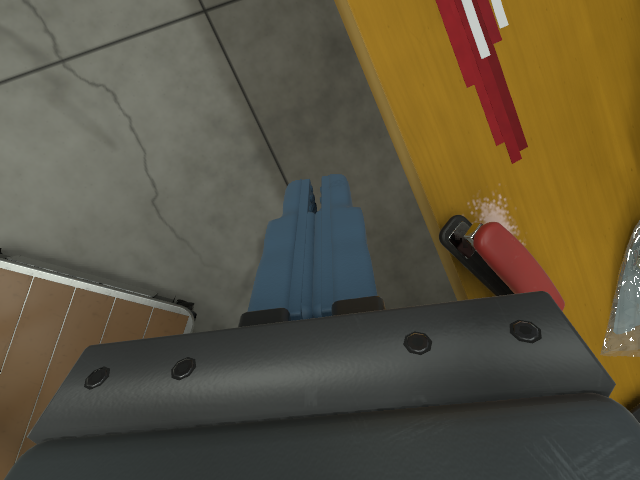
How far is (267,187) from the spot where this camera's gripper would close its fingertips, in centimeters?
93.0

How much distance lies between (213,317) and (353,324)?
105.7 cm

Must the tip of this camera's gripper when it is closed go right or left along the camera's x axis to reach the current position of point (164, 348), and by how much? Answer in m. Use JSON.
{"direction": "left", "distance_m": 0.032}

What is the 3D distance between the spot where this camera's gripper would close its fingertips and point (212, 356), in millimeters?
97

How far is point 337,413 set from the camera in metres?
0.05

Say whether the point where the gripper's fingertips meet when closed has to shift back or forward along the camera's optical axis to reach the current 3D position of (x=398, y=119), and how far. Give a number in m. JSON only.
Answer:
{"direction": "forward", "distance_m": 0.191}

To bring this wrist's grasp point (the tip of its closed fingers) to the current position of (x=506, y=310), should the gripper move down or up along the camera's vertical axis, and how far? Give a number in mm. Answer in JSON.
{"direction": "down", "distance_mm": 28}

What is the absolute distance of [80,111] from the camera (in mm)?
926

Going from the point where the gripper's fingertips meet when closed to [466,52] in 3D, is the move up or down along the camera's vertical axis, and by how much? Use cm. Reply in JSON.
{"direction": "up", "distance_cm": 17.7}

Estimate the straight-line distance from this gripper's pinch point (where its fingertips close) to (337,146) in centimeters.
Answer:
98.9

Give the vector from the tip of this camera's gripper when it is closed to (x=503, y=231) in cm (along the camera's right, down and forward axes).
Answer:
(16.6, 0.8, 16.2)

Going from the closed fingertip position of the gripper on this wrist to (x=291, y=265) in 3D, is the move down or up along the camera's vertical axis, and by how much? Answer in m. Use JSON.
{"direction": "down", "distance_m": 0.023}

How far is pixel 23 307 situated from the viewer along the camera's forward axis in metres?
0.81

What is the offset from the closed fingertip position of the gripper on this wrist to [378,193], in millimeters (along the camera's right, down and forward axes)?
(193, -138, 991)

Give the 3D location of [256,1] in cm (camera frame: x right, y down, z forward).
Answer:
(-18.6, -69.7, 101.1)

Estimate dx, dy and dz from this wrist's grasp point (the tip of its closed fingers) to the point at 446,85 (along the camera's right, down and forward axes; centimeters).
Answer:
(12.9, -14.3, 20.1)

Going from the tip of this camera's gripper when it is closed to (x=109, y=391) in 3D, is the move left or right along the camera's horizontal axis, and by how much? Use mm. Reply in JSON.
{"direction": "left", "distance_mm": 40}

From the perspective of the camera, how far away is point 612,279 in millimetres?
425

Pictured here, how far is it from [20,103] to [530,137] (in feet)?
3.79

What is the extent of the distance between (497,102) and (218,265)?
0.86 metres
